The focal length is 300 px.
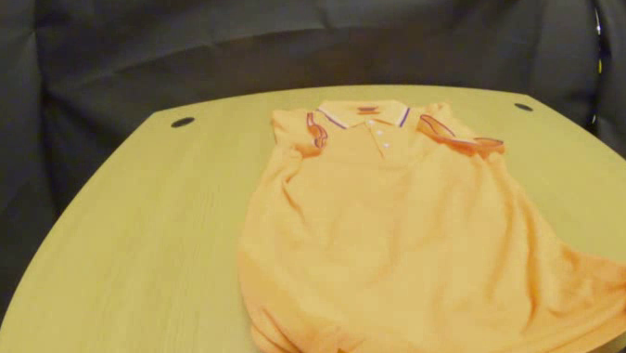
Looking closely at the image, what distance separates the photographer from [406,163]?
404 mm

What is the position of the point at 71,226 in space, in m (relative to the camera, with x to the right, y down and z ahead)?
(-0.368, 0.065, 0.336)

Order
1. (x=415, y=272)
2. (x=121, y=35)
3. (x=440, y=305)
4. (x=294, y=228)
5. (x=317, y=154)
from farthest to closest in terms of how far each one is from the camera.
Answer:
(x=121, y=35)
(x=317, y=154)
(x=294, y=228)
(x=415, y=272)
(x=440, y=305)

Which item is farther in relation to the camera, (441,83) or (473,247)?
(441,83)

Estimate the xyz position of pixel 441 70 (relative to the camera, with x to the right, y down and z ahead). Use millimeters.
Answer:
(362, -363, 753)

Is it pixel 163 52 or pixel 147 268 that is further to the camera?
pixel 163 52

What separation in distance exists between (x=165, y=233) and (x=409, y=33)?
0.782m

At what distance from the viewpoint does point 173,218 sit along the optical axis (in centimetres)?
33.9

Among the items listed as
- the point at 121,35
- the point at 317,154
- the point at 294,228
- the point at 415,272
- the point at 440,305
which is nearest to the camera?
the point at 440,305

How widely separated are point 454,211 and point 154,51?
89.1 centimetres

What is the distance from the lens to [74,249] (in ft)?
0.961

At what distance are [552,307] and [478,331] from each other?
0.082m

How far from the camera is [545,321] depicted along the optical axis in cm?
16.4

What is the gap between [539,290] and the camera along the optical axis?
0.191 meters

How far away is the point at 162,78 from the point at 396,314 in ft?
2.940

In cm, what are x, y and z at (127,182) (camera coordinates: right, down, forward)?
(-31.0, -0.1, 42.9)

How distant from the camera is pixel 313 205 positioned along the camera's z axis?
33.7cm

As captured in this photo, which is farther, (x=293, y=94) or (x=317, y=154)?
(x=293, y=94)

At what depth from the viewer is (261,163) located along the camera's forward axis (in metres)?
0.436

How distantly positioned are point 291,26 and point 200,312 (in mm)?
776

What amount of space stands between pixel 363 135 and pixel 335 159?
9.9cm

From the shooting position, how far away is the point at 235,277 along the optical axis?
254mm

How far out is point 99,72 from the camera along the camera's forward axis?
727mm
